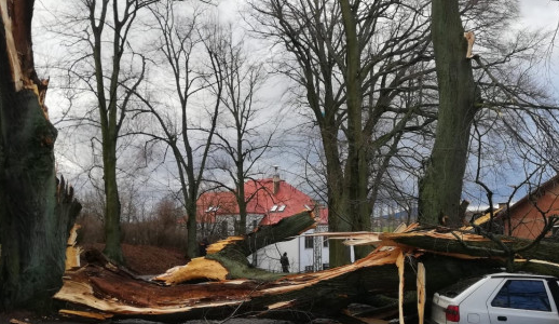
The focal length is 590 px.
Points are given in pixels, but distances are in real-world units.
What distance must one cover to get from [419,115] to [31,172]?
12971 mm

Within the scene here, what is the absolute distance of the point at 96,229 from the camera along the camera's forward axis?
125 ft

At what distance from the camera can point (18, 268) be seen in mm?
10556

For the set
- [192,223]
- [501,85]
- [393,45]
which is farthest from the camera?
[192,223]

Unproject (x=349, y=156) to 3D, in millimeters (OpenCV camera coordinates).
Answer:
(2299, -196, 19235)

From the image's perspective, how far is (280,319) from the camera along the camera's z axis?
9.77 metres

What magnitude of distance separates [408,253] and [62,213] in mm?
6688

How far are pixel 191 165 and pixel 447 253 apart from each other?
26860 mm

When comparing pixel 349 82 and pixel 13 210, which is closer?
pixel 13 210

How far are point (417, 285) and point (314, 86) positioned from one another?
53.2ft

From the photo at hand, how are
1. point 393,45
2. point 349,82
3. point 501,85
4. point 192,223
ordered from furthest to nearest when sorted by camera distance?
point 192,223, point 393,45, point 349,82, point 501,85

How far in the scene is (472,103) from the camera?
441 inches

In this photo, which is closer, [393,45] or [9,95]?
[9,95]

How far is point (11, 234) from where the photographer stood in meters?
10.7

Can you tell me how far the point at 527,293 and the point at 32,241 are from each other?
824 cm

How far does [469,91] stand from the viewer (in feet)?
37.2

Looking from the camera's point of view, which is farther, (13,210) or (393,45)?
(393,45)

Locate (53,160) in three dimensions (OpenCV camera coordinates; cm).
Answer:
(-421, -3, 1121)

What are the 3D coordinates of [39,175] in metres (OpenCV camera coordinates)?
(-4.33, 0.25, 10.86)

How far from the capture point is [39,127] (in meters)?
10.9

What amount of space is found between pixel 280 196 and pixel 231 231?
21.2 meters

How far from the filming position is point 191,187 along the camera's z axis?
34065 mm

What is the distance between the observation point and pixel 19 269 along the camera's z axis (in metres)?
10.5
